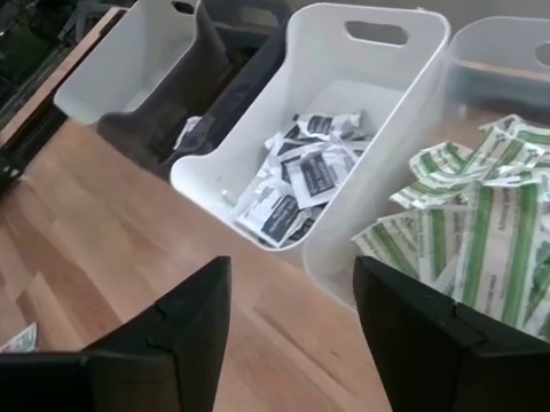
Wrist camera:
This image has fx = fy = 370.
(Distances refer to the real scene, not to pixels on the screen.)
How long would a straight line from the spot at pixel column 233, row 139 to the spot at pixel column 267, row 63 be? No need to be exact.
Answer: 7 cm
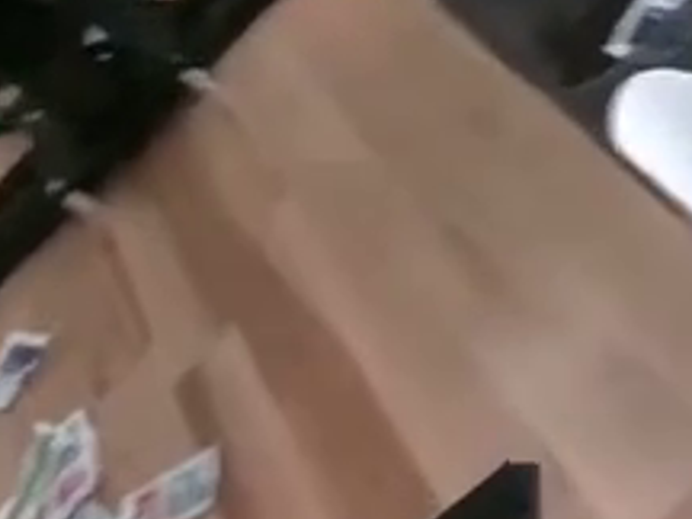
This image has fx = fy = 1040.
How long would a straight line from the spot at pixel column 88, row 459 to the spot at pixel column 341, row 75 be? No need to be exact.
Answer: 24 cm
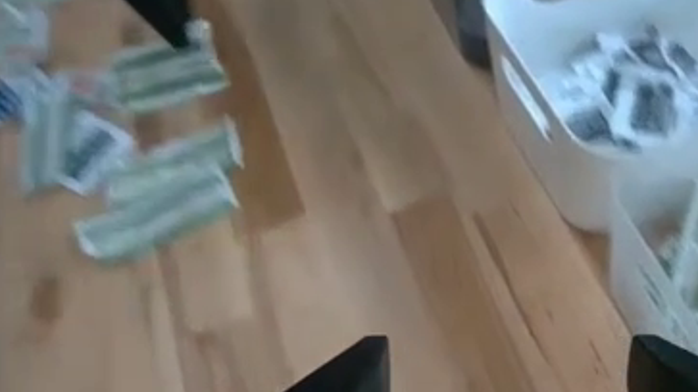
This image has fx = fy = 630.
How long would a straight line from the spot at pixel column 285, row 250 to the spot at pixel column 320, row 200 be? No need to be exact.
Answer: 4 cm
